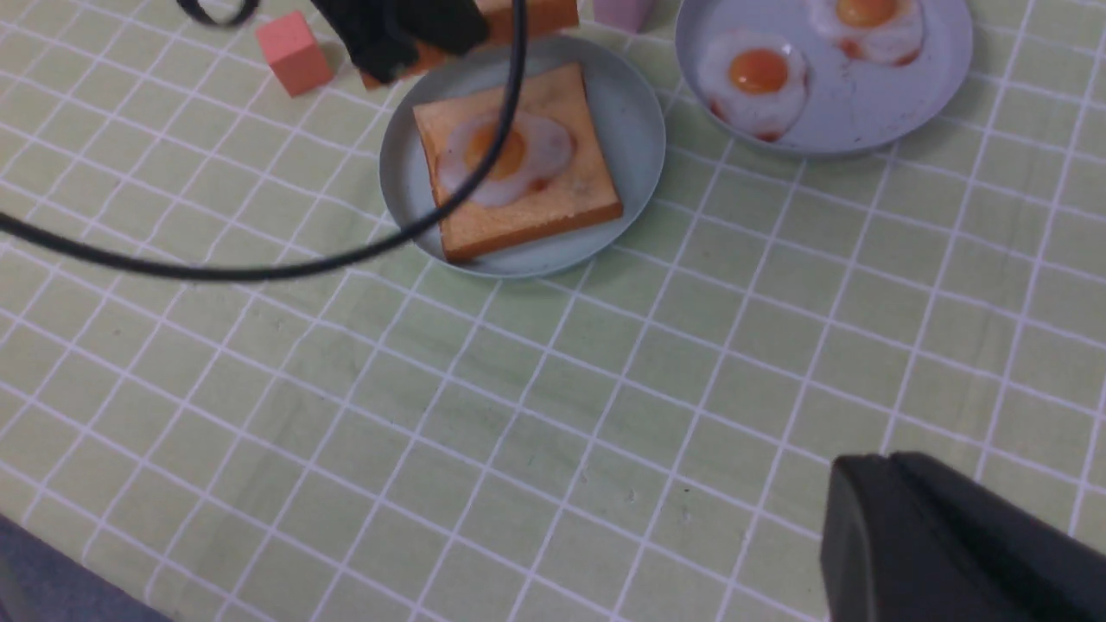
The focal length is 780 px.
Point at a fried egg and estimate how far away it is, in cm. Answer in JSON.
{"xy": [750, 66], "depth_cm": 51.7}
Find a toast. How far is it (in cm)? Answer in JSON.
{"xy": [574, 204], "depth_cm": 48.5}
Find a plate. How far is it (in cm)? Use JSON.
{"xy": [624, 104], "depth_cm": 52.7}
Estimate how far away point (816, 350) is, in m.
0.45
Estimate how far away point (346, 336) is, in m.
0.49
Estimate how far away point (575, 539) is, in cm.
42.4
